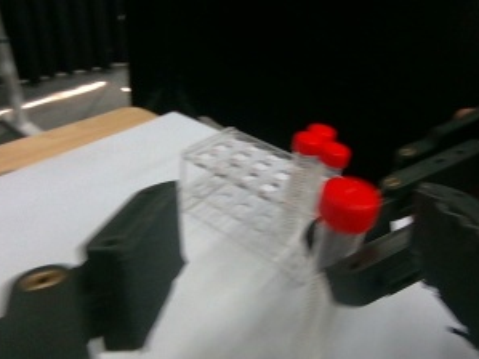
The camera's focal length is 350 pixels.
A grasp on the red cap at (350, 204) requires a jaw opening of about 2.1 cm.
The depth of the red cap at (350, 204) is 12.0 cm.
